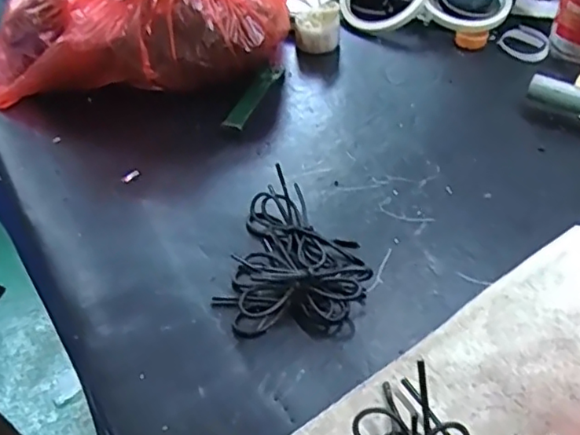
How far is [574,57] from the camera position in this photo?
1.790 feet

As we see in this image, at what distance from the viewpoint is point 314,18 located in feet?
1.79

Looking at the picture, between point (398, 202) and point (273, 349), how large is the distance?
148 mm

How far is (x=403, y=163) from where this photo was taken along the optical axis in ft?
1.49

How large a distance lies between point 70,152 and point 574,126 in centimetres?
40.8

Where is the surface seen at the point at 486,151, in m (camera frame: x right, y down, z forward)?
(0.154, -0.051, 0.461)

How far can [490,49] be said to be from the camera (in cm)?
56.0

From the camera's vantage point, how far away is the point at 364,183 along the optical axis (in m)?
0.44

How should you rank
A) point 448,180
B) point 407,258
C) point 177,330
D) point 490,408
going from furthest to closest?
point 448,180
point 407,258
point 177,330
point 490,408

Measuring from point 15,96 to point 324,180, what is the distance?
278 mm

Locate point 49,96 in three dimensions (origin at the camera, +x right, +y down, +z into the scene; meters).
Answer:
(-0.203, -0.102, 0.498)

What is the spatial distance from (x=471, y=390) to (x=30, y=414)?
100.5 centimetres

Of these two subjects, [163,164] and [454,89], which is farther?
[454,89]

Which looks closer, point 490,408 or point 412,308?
point 490,408

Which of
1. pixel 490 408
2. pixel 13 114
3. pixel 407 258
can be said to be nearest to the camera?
pixel 490 408

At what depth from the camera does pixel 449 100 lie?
0.51 meters

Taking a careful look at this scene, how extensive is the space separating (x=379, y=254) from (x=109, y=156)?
0.744 feet

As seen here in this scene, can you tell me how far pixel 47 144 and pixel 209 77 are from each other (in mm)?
141

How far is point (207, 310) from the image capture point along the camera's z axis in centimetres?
36.1

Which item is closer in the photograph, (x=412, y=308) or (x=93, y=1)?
(x=412, y=308)

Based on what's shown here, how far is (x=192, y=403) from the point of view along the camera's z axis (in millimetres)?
317

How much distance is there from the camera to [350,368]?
0.33m

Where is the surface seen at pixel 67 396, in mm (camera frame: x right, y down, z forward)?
(-412, 330, 1091)
